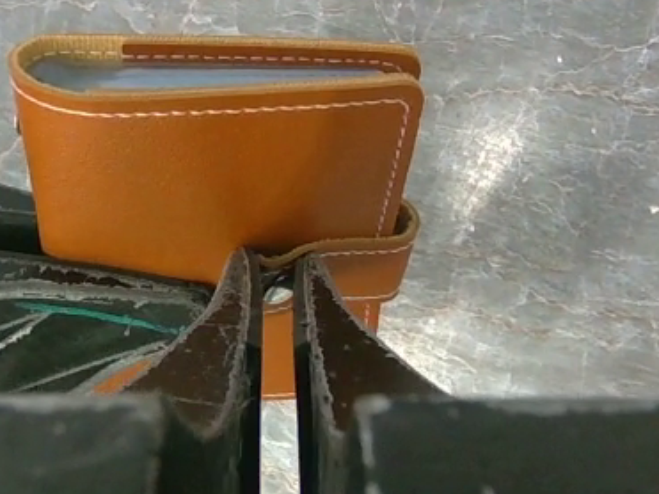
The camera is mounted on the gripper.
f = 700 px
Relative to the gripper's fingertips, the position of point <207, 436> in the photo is lower.
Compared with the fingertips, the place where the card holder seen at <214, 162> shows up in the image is higher.
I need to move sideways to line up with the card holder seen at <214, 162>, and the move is 12 mm to the left.
